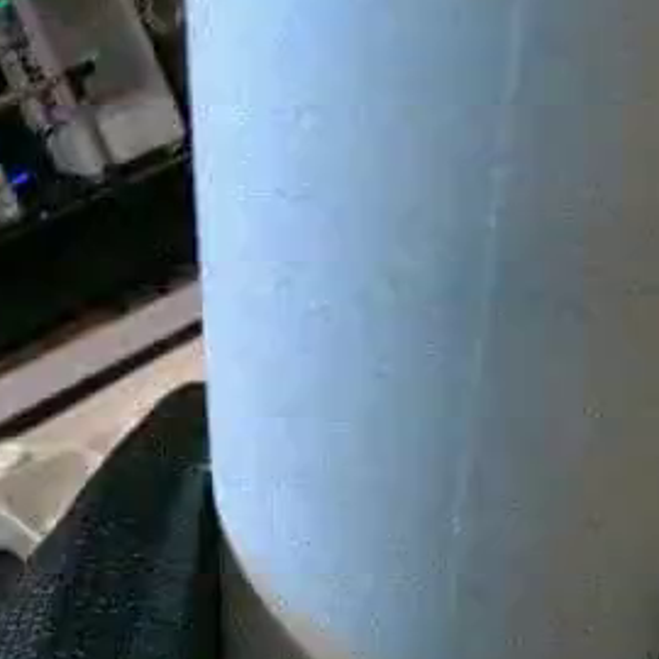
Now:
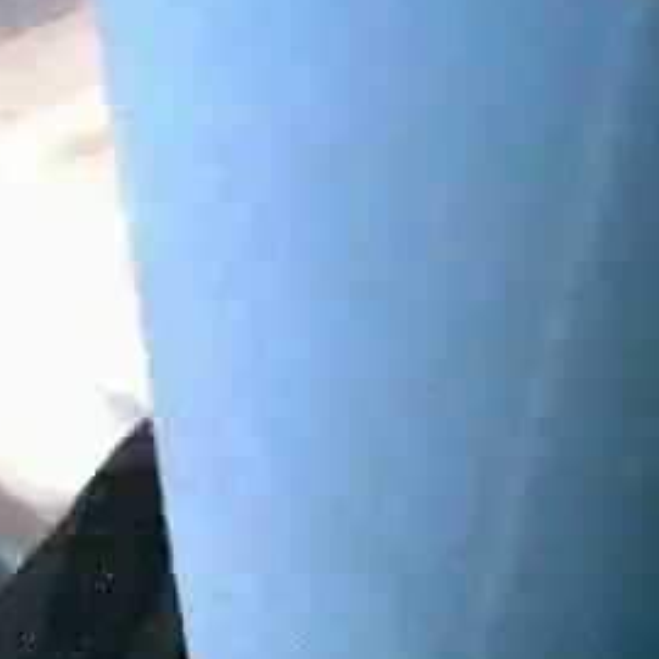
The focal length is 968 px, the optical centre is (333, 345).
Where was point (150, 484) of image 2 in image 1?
on the gripper
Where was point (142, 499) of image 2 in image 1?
on the gripper
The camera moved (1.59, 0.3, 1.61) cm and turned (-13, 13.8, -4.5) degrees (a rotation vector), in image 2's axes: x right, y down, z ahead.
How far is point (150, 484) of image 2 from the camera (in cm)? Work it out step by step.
Match in image 1: it moves with the camera, so can't triangulate
Depth by eye ≈ 8.2 cm
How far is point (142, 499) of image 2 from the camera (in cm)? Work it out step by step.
Match in image 1: it moves with the camera, so can't triangulate
Depth by eye ≈ 8.1 cm
